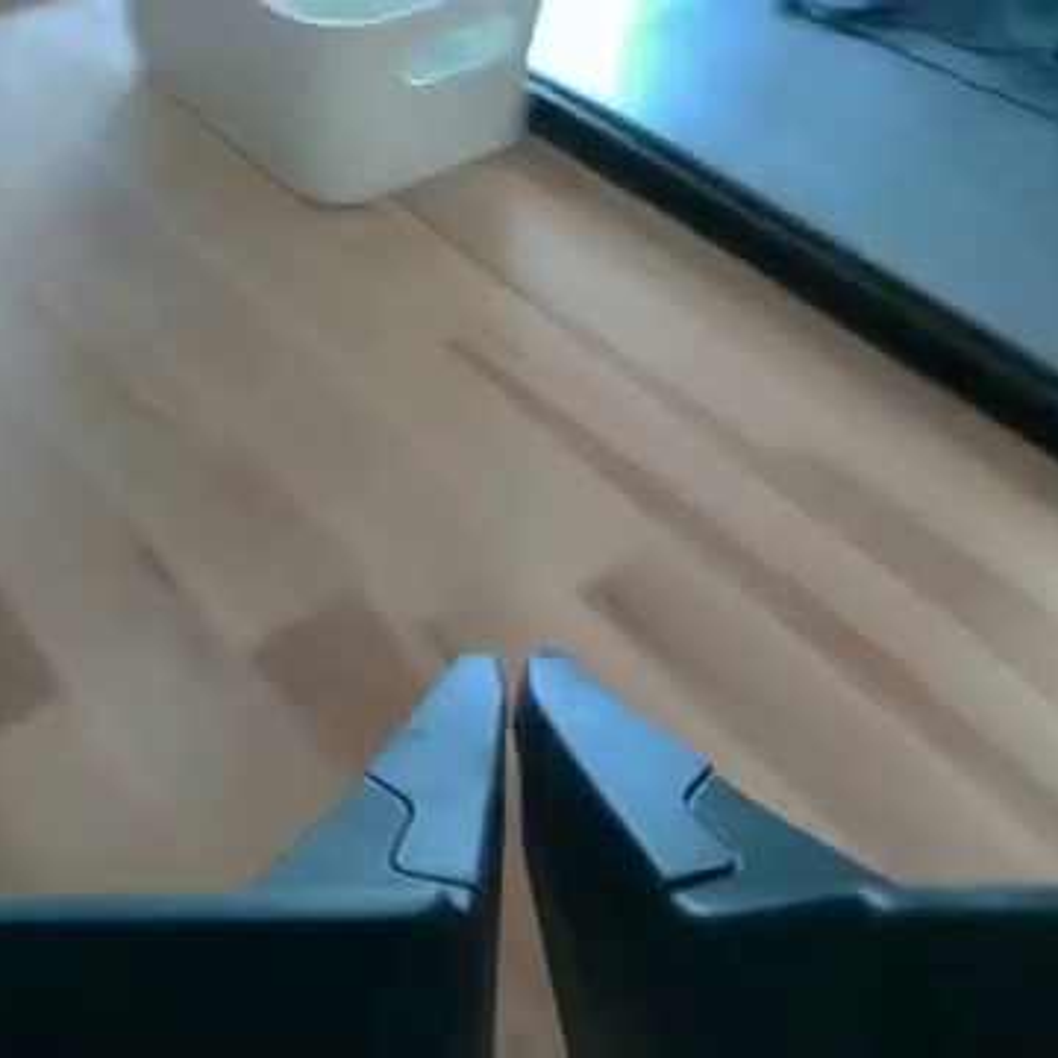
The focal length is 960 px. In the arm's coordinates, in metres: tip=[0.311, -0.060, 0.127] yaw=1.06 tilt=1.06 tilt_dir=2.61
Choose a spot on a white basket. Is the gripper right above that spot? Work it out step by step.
White basket: at (362, 89)
Going straight down, the gripper lands at: (445, 1001)
Error right in the picture ≈ -0.034 m
Error up in the picture ≈ 0.313 m
Picture right, in the arm's axes = (cos(yaw), sin(yaw)) = (cos(1.06), sin(1.06)) = (0.489, 0.872)
Picture up, in the arm's axes = (-sin(yaw), cos(yaw)) = (-0.872, 0.489)
Move = error right · picture right + error up · picture up = -0.034 · (0.489, 0.872) + 0.313 · (-0.872, 0.489) = (-0.290, 0.123) m
Goal = tip + move = (0.311, -0.060) + (-0.290, 0.123) = (0.021, 0.063) m
Distance to move = √((-0.290)² + 0.123²) = 0.315 m
Lined up (within 0.02 m)? 0.315 ≥ 0.02, so no
